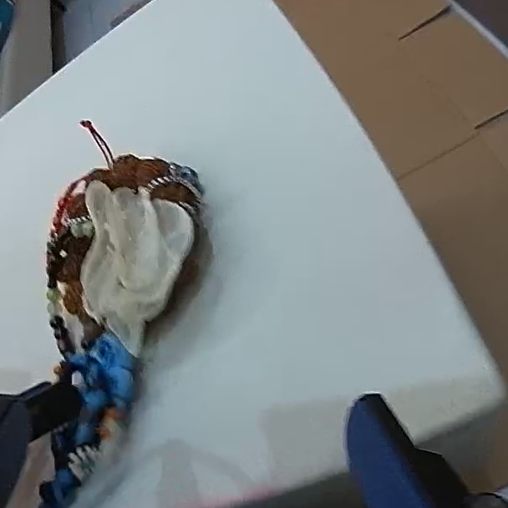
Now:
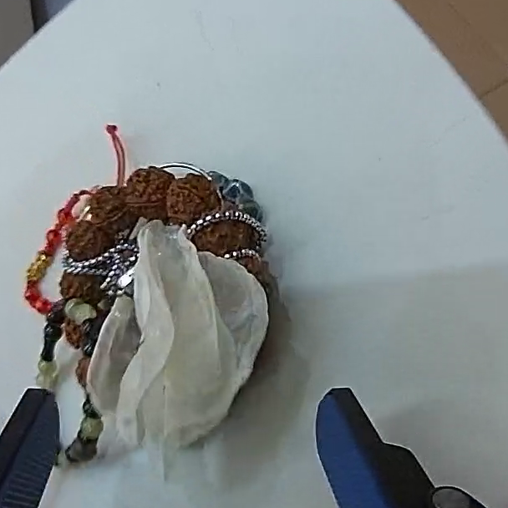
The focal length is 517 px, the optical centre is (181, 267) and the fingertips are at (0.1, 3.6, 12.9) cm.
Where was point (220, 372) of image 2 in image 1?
[158, 269]
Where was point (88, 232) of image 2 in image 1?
[80, 200]
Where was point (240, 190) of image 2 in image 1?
[189, 174]
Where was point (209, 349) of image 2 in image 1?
[151, 256]
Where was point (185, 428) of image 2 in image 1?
[137, 311]
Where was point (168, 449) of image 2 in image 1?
[126, 332]
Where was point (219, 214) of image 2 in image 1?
[167, 178]
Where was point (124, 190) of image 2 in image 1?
[109, 170]
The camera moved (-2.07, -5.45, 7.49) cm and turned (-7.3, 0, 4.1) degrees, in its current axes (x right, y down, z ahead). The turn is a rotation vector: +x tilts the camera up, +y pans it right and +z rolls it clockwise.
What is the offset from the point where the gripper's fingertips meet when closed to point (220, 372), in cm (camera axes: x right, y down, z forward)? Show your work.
Same point in image 1: (158, 269)
Lens distortion: small
Corrected for the turn = (158, 269) rotated by (7.3, 0, -4.1) degrees = (156, 205)
Disparity in y = 205 - 372 = -167 px
Pixels from centre = 205 - 267 = -62 px
Depth = (focal length * move down - pixels from centre * move ahead) / disparity = (517 * (-5.45) - (-62) * 7.49) / (-167) = (-2817.65 - (-464.38)) / (-167) = -2353.27 / (-167) = 14.1 cm
Right of the camera = (x - centre x) * depth / focal length = (220 - 181) * 14.1 / 517 = 1.1 cm
Down from the camera = (y - centre y) * depth / focal length = (372 - 267) * 14.1 / 517 = 2.9 cm
Offset = (right, down, depth) - fingertips = (1.1, 2.9, 14.1) - (0.1, 3.6, 12.9) = (1.0, -0.7, 1.2) cm
If I closed now, would that point be between the fingertips? maybe
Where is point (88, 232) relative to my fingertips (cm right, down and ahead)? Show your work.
Same point in image 1: (80, 200)
Lens distortion: small
Corrected for the turn = (80, 200) rotated by (7.3, 0, -4.1) degrees = (71, 139)
Disparity in y = 139 - 232 = -93 px
Pixels from centre = 139 - 267 = -128 px
Depth = (focal length * move down - pixels from centre * move ahead) / disparity = (517 * (-5.45) - (-128) * 7.49) / (-93) = (-2817.65 - (-958.72)) / (-93) = -1858.93 / (-93) = 20.0 cm
Right of the camera = (x - centre x) * depth / focal length = (88 - 181) * 20.0 / 517 = -3.6 cm
Down from the camera = (y - centre y) * depth / focal length = (232 - 267) * 20.0 / 517 = -1.4 cm
Offset = (right, down, depth) - fingertips = (-3.6, -1.4, 20.0) - (0.1, 3.6, 12.9) = (-3.7, -5.0, 7.1) cm
If I closed now, would that point be between the fingertips? no
